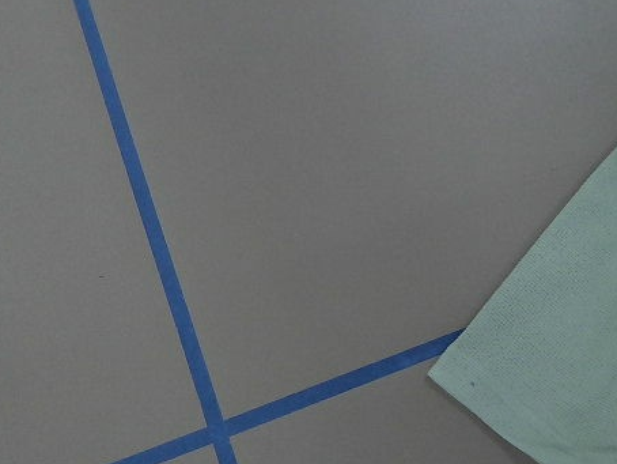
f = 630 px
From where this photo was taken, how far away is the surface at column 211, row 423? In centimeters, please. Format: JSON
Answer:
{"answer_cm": 37.6}
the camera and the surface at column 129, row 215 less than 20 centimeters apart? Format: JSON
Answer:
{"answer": false}
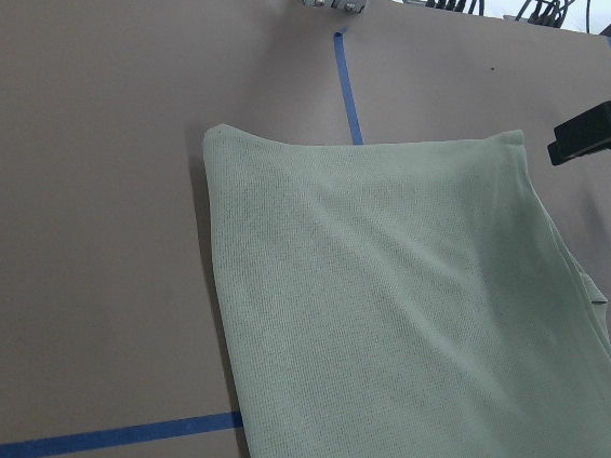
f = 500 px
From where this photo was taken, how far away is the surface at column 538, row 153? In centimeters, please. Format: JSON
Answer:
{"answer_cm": 52.4}
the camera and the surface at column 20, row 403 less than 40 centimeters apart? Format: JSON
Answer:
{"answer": true}
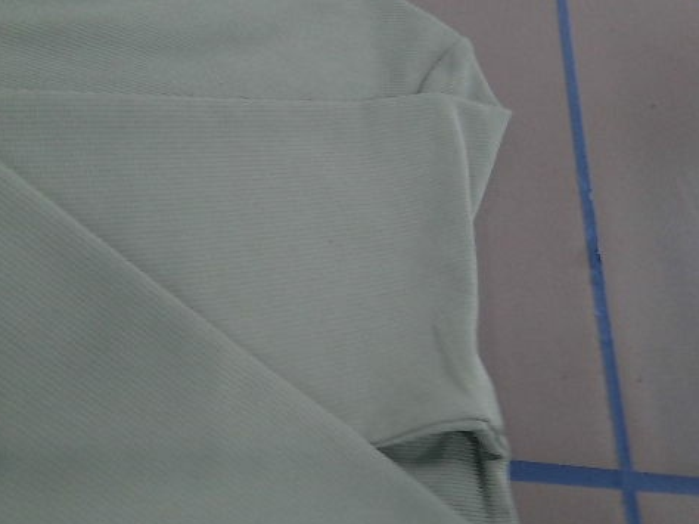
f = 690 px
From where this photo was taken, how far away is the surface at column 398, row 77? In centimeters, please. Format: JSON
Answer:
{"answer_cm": 40.1}
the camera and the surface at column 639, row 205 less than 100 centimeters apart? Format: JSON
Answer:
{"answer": true}
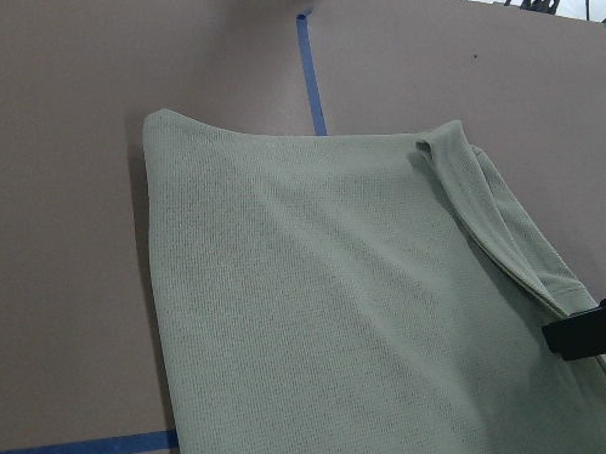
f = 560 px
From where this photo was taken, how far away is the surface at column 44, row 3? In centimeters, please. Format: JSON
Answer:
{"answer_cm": 42.6}
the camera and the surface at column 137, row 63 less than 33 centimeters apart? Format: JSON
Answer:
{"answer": false}
